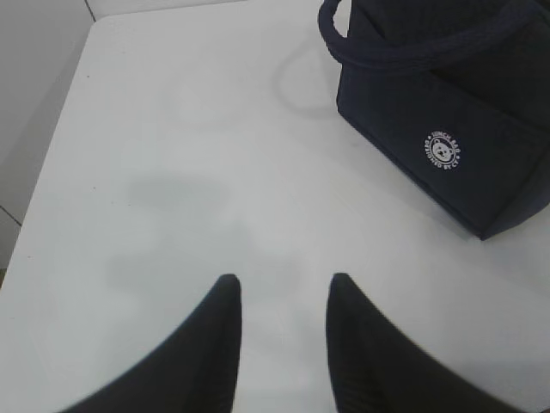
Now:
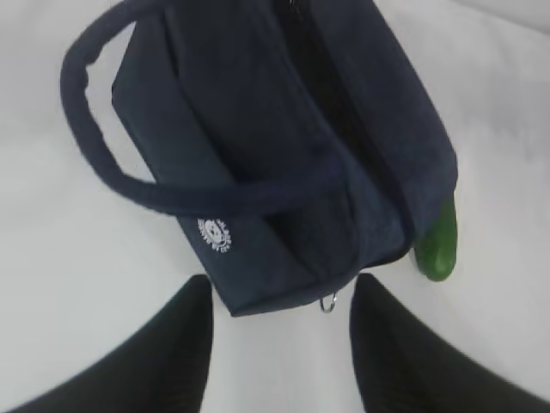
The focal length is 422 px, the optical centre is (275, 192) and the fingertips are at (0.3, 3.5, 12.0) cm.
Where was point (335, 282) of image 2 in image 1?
out of view
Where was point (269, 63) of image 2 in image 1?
out of view
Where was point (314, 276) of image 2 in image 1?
[546, 132]
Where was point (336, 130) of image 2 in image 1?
out of view
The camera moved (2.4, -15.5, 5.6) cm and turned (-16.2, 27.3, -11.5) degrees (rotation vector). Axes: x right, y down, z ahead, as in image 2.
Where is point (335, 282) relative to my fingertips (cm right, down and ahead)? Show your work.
Match in image 1: out of view, so can't triangulate
Depth by eye ≈ 24.9 cm
Right of the camera = (x - centre x) * depth / focal length = (335 - 275) * 24.9 / 422 = 3.5 cm
Down from the camera = (y - centre y) * depth / focal length = (282 - 192) * 24.9 / 422 = 5.3 cm
Offset = (right, down, depth) - fingertips = (3.5, 5.3, 24.9) - (0.3, 3.5, 12.0) = (3.2, 1.8, 12.9) cm
Between the fingers? no
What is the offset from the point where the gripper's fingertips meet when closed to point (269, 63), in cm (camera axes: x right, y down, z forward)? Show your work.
Match in image 1: out of view, so can't triangulate
Depth by eye ≈ 22.0 cm
Right of the camera = (x - centre x) * depth / focal length = (269 - 275) * 22.0 / 422 = -0.3 cm
Down from the camera = (y - centre y) * depth / focal length = (63 - 192) * 22.0 / 422 = -6.7 cm
Offset = (right, down, depth) - fingertips = (-0.3, -6.7, 22.0) - (0.3, 3.5, 12.0) = (-0.6, -10.2, 10.0) cm
Between the fingers? no
